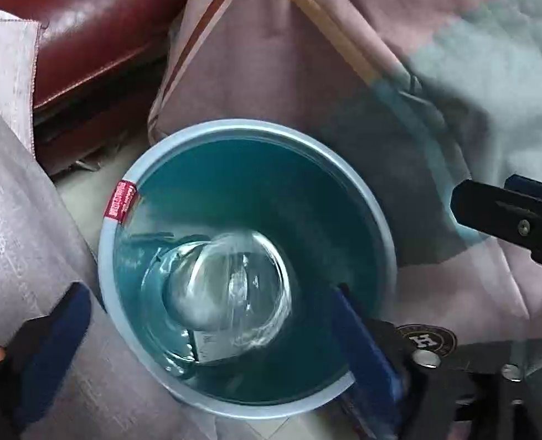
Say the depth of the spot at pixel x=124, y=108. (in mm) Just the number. 491
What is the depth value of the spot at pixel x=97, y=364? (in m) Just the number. 0.127
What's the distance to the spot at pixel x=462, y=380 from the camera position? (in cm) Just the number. 6.8
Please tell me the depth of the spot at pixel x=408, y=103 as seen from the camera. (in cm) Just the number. 22.3
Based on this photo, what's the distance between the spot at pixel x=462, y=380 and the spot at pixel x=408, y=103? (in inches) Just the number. 8.0
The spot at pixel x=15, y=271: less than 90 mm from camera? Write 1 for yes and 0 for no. 0
